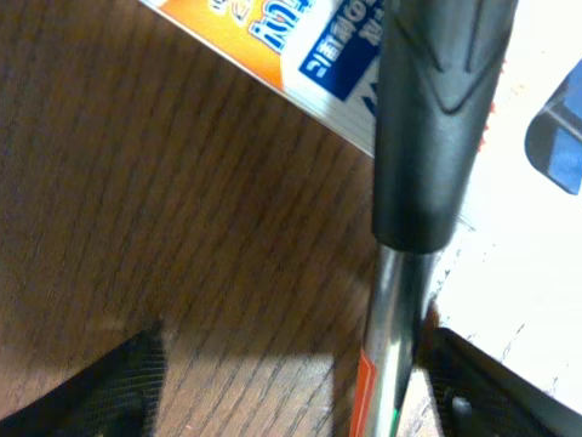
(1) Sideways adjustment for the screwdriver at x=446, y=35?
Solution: It comes to 1.8 cm to the right.
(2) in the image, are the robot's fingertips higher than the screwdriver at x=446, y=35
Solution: No.
